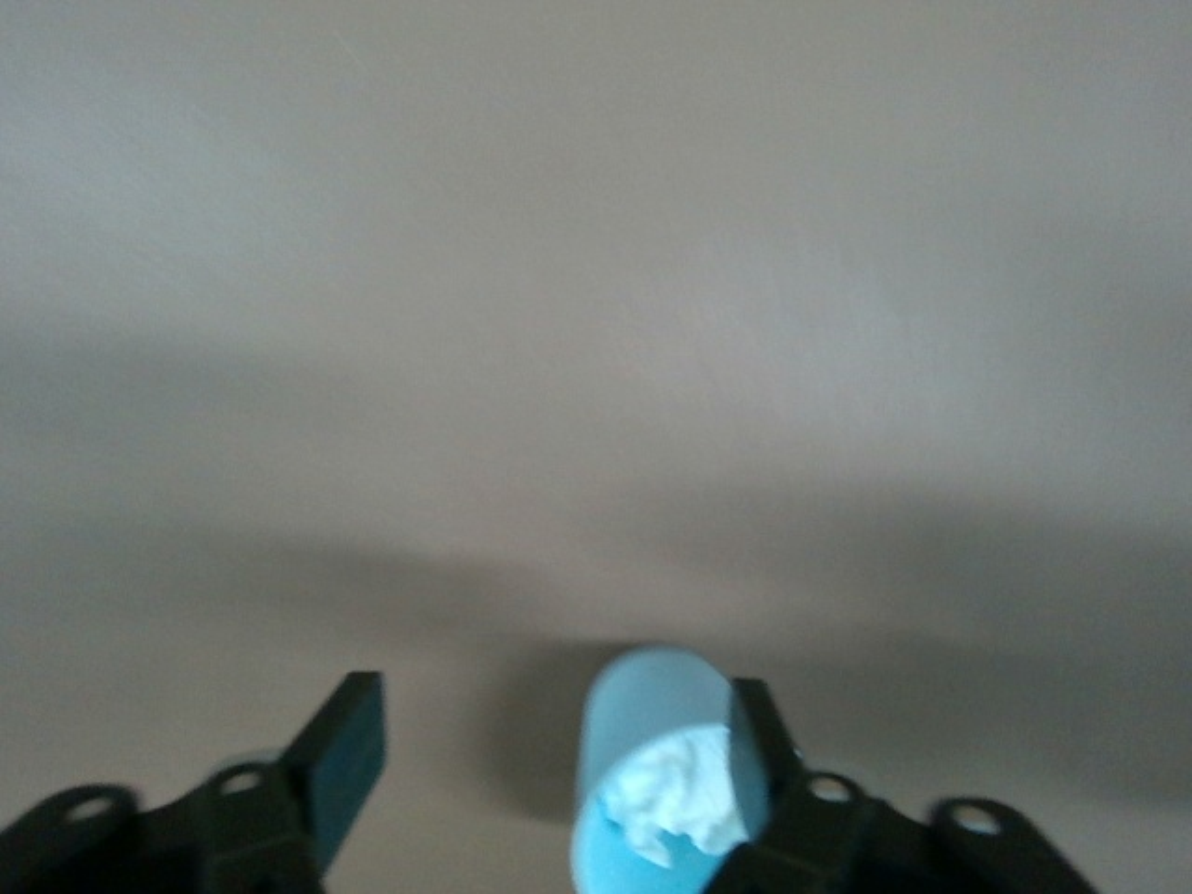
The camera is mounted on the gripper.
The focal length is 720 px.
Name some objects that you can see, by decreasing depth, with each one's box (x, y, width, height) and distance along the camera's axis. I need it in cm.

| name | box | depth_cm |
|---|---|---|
| light blue cup | [572, 646, 160, 248] | 23.5 |
| crumpled white paper | [600, 725, 147, 143] | 23.0 |

